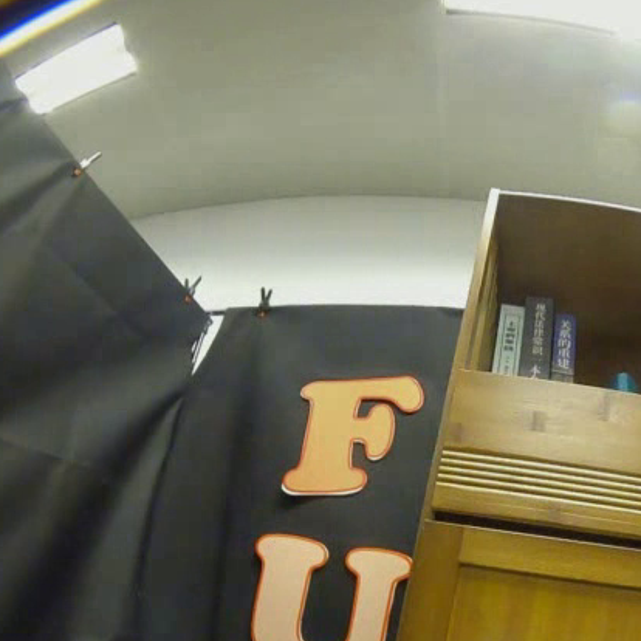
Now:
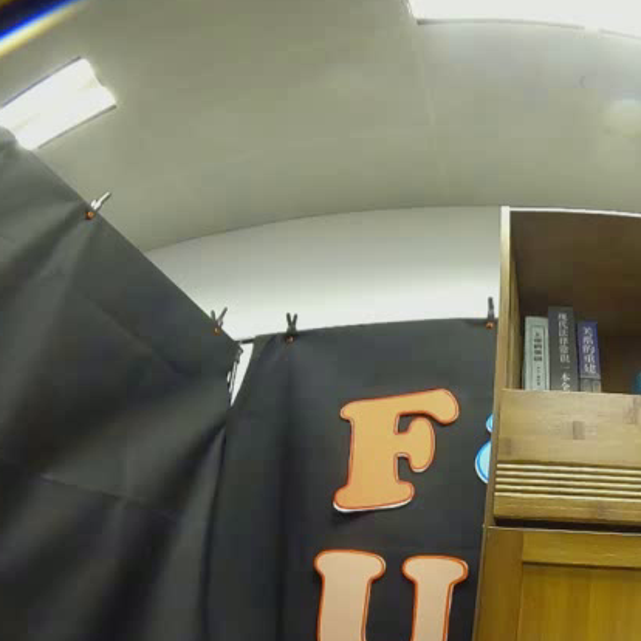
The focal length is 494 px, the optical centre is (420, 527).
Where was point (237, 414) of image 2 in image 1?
[196, 385]
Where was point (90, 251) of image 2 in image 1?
[70, 209]
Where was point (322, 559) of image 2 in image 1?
[264, 543]
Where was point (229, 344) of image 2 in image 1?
[198, 314]
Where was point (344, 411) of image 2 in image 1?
[305, 390]
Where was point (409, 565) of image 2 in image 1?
[353, 557]
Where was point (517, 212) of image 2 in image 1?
[507, 195]
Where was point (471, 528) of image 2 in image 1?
[412, 522]
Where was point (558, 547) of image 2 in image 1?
[502, 550]
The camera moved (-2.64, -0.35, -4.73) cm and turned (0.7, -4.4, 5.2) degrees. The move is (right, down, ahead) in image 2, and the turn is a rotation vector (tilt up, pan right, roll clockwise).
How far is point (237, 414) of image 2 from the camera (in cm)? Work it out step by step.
Same point in image 1: (196, 385)
Lens distortion: too large to triangulate
Depth ≈ 109.0 cm
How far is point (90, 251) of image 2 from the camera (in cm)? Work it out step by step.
Same point in image 1: (70, 209)
Lens distortion: too large to triangulate
Depth ≈ 58.9 cm
